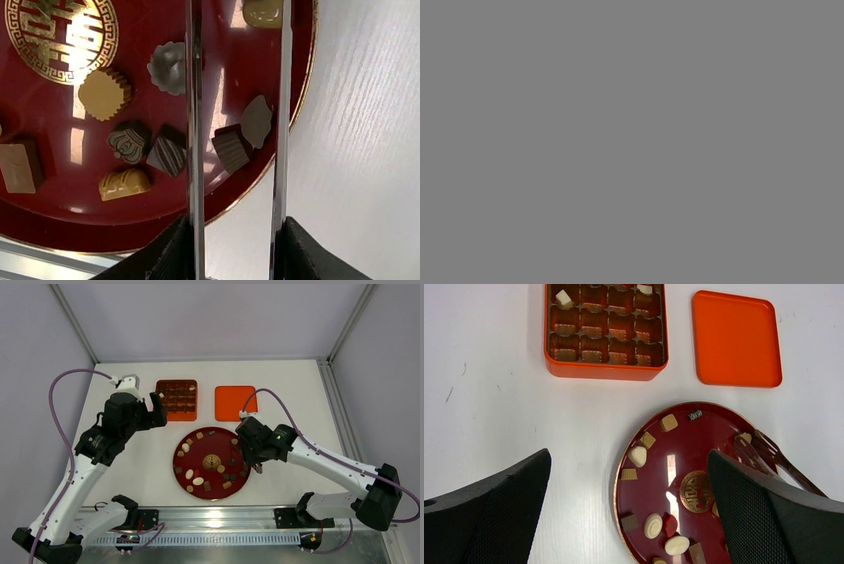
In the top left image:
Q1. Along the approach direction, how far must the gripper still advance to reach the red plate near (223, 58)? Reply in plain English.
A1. The approach-axis offset between the TCP and the red plate near (223, 58) is 12.2 centimeters.

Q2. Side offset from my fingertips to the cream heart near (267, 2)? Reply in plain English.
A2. I need to move sideways to line up with the cream heart near (267, 2), and the move is 1.6 centimeters to the right.

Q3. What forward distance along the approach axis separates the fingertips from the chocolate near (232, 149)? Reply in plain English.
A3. The remaining forward travel before the fingers are even with the chocolate near (232, 149) is 8.7 centimeters.

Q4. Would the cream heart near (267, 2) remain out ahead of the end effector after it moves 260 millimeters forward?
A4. no

